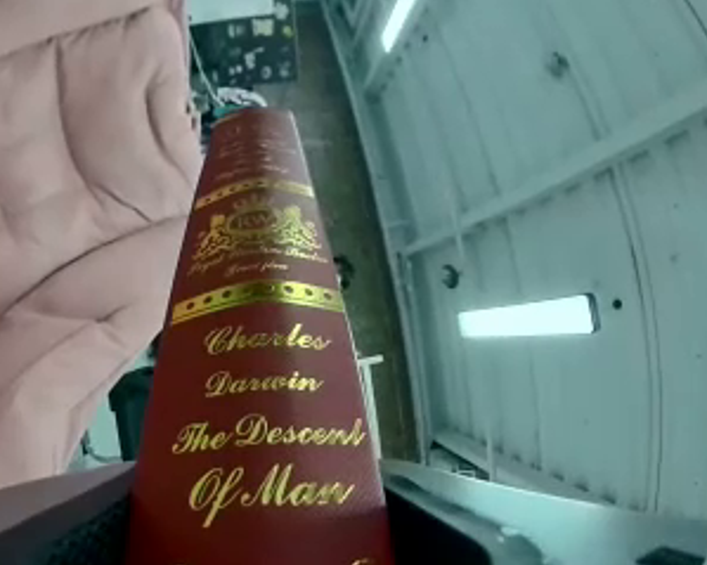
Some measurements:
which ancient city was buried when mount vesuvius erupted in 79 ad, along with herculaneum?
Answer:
pompeii
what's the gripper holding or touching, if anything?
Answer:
it's holding a dark red book with gold lettering.
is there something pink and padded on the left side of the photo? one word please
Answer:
yes
camera to the book at 261,469 distance pls
Answer:
The book at 261,469 sits about 0.08 meters away.
What's the range from the camera to the surface at 559,166?
Answer:
Roughly 1.89 meters from the viewpoint.
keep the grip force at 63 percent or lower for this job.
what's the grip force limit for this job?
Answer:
the grip force limit is 63 percent.
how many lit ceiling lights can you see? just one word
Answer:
two
How far into the scene is the ceiling light strips at 526,315, counting from the camera?
Answer:
2.05 meters, roughly.
